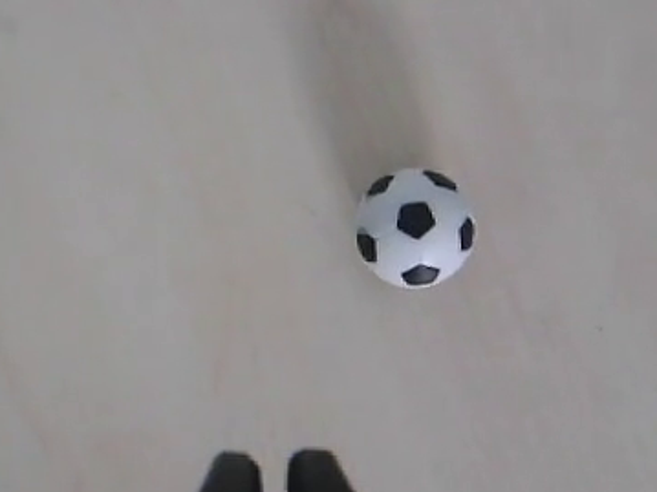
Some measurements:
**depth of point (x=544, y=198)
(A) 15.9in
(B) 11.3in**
(B)

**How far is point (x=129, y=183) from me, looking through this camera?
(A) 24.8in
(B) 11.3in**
(B)

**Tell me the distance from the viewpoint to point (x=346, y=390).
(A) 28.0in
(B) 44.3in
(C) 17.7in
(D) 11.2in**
(D)

